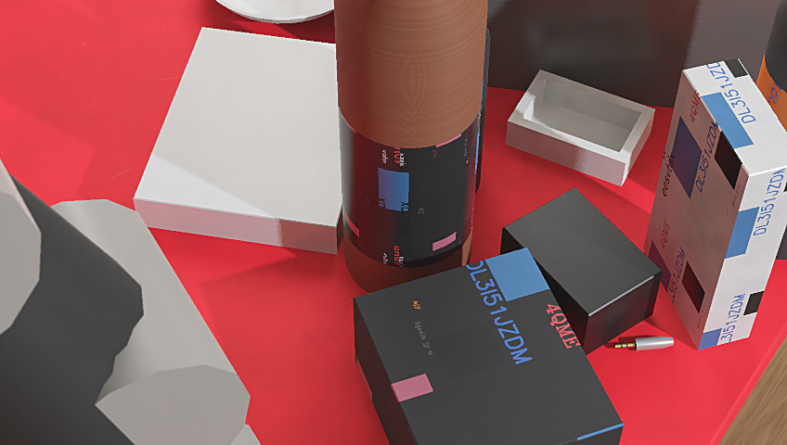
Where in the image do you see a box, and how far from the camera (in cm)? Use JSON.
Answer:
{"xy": [251, 145], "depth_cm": 100.4}

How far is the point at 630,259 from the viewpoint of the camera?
2.999ft

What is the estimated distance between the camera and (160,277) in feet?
1.77

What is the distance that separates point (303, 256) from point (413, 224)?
0.12 metres

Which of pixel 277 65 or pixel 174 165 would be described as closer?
pixel 174 165

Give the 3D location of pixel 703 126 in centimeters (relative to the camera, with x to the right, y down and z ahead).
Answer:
(18.5, -5.7, 83.8)

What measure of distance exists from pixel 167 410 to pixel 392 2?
32.2 cm

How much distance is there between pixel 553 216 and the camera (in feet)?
3.08

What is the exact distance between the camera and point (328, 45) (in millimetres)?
1070

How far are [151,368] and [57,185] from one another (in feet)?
1.81

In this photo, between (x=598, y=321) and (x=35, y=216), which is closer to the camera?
(x=35, y=216)

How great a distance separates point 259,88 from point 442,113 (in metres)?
0.26

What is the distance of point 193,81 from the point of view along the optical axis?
1045 millimetres

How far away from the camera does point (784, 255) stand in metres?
0.97

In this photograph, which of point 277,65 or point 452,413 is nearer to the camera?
point 452,413

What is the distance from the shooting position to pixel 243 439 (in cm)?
68.3

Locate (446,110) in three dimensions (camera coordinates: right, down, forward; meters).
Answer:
(0.031, -0.065, 0.816)

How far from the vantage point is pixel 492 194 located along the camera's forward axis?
1.01 meters
